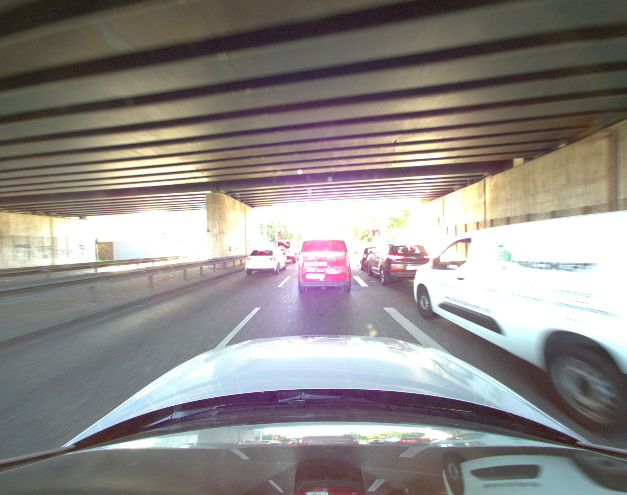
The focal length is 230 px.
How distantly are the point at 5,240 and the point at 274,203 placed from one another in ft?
72.0

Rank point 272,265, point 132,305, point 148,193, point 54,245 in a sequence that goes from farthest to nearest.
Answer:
point 54,245, point 148,193, point 272,265, point 132,305

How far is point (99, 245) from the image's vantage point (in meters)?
29.9

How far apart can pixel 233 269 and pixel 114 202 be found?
13.9m

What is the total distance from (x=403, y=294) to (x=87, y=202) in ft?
79.4

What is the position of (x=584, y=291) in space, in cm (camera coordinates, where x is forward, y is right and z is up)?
(196, 223, -38)

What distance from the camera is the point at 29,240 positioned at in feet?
67.9

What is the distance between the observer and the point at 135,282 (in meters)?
9.05

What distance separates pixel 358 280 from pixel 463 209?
903cm

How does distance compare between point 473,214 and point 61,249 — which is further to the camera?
point 61,249

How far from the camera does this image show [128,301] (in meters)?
6.03

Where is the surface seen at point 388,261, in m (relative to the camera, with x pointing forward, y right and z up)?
(8.51, 2.57, -0.56)

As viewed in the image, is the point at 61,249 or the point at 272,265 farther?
the point at 61,249

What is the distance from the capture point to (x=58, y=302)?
5919 mm

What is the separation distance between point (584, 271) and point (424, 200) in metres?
20.6

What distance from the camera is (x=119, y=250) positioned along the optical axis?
30494 mm

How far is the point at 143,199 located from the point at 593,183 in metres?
24.0

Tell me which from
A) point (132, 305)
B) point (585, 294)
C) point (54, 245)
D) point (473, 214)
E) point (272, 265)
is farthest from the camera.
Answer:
point (54, 245)

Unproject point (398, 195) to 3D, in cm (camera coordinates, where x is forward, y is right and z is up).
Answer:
(1842, 632, 395)

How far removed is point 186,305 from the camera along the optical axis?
6.15 metres

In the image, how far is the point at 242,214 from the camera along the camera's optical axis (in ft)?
60.6

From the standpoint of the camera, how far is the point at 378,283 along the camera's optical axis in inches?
370

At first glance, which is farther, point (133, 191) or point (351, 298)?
point (133, 191)
